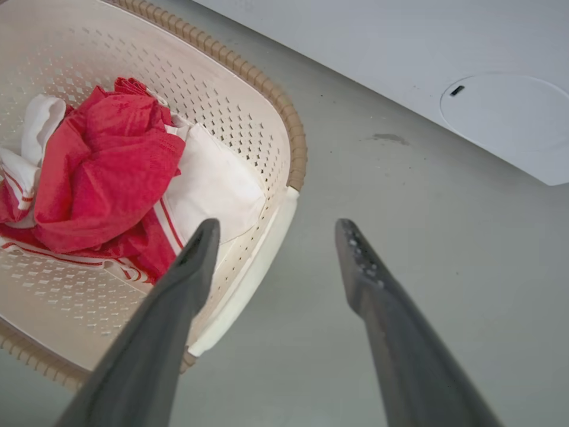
The spot at pixel (205,381) from the spot at pixel (524,369), distance in centimeters? Answer in JSON. Answer: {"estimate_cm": 36.4}
Checking: how far is the spot at pixel (524,369) from my camera right now in centimeters? Answer in JSON. Answer: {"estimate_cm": 33.8}
How far is the spot at pixel (179,97) from where the picture was taken in centimeters? Answer in JSON. Answer: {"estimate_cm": 30.7}
Give me the range from the camera to the spot at pixel (205,381). [centimeters] Answer in JSON. Answer: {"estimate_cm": 30.8}
How far off is the spot at pixel (352,359) from whoever took this picture in centimeters? Answer in JSON. Answer: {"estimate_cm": 32.7}
What distance is the spot at pixel (519,174) from the camera at in centimeters? Answer in JSON. Answer: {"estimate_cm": 38.4}
